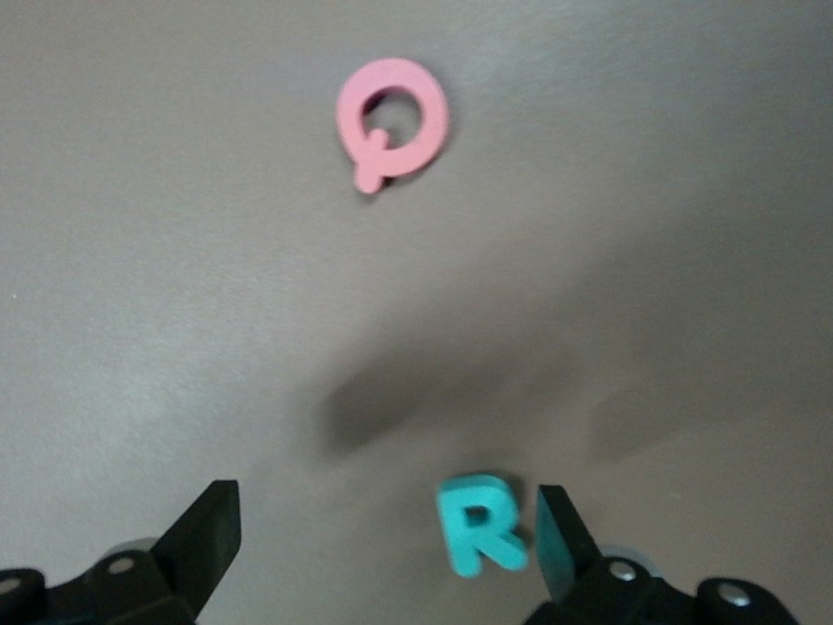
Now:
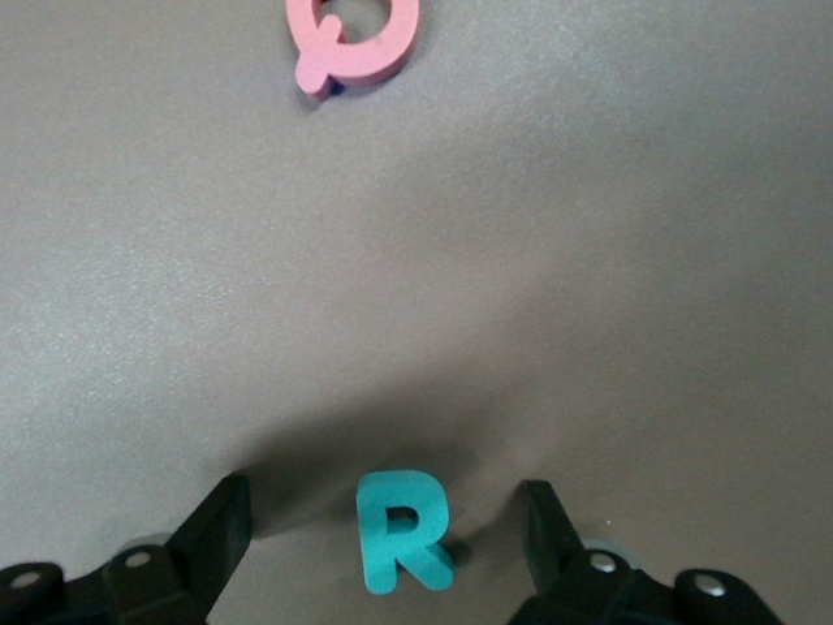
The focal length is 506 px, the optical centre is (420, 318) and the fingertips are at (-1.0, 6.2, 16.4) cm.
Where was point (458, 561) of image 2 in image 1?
[529, 545]
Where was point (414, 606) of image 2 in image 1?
[497, 583]
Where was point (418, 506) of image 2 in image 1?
[490, 504]
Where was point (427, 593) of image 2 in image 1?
[506, 572]
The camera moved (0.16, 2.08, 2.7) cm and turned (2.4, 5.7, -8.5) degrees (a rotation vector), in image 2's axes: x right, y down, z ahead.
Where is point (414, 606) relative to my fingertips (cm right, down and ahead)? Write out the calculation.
Same point in image 1: (497, 583)
Lens distortion: small, but there's too little parallax to triangulate reliably
Depth ~ 14.9 cm
Right of the camera = (x - centre x) * depth / focal length = (414 - 420) * 14.9 / 506 = -0.2 cm
Down from the camera = (y - centre y) * depth / focal length = (606 - 318) * 14.9 / 506 = 8.5 cm
Offset = (right, down, depth) - fingertips = (-0.2, 8.5, 14.9) - (-1.0, 6.2, 16.4) = (0.8, 2.3, -1.5) cm
If I closed now, would that point be between the fingertips? no
